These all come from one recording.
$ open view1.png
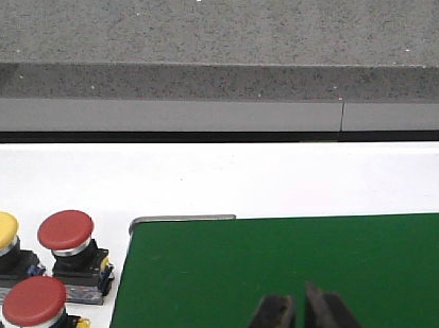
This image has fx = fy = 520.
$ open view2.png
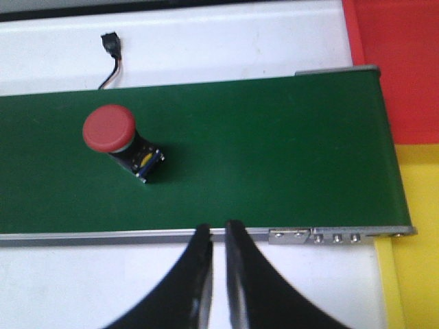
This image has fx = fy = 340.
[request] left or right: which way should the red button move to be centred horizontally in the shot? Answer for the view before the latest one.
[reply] right
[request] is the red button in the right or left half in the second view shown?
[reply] left
